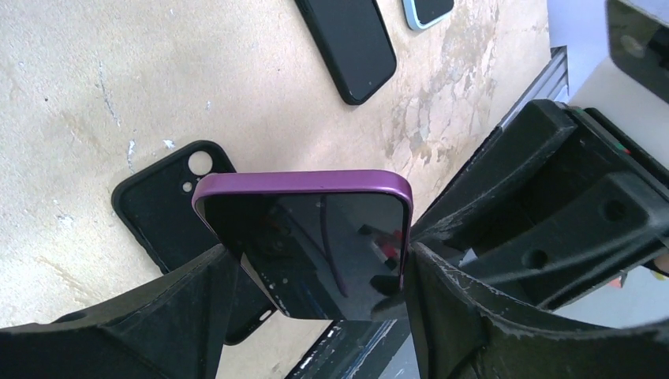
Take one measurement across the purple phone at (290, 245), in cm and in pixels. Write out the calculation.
Actual size ≈ 6.7 cm
Edge pixels: (223, 245), (406, 245)
Size in pixels = 406 − 223 = 183 px
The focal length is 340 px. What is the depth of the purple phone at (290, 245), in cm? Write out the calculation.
Depth = focal length × actual size ÷ size in pixels = 340 × 6.7 ÷ 183 = 12.4 cm
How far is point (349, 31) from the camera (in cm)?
28.5
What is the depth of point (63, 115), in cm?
18.2
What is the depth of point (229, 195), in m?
0.103
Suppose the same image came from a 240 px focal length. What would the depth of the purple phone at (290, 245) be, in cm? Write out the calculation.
Depth = focal length × actual size ÷ size in pixels = 240 × 6.7 ÷ 183 = 8.8 cm
